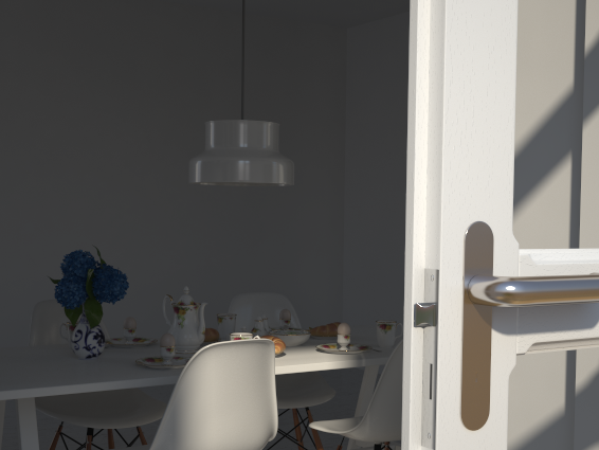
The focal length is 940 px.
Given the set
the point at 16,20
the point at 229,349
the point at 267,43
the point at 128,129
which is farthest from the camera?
the point at 267,43

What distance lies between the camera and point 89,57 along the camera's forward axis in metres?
6.11

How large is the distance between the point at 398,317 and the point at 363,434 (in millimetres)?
3700

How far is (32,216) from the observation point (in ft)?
19.4

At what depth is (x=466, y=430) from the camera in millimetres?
969

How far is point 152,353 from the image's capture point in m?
3.22

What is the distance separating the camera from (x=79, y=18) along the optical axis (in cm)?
608

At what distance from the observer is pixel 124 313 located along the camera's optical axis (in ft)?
20.5

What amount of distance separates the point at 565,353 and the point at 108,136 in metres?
4.92

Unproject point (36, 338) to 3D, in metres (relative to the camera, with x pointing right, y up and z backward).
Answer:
(-0.99, -0.43, -3.53)

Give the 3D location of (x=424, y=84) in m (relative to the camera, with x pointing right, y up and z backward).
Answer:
(0.13, 0.14, -0.96)

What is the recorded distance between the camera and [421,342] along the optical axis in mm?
966

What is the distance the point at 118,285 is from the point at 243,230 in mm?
3740

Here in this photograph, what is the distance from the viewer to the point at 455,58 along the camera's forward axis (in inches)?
37.5

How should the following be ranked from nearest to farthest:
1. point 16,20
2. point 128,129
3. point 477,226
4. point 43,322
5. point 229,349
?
point 477,226 → point 229,349 → point 43,322 → point 16,20 → point 128,129

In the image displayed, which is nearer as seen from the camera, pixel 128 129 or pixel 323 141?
pixel 128 129

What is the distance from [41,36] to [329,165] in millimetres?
2307

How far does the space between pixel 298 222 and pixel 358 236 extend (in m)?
0.46

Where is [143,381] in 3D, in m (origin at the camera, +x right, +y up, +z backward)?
(-0.45, -0.46, -2.71)

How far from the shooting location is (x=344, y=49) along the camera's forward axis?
283 inches

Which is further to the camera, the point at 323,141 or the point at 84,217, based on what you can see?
the point at 323,141

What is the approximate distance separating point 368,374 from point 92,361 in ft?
4.22

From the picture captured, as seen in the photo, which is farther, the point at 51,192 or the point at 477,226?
the point at 51,192
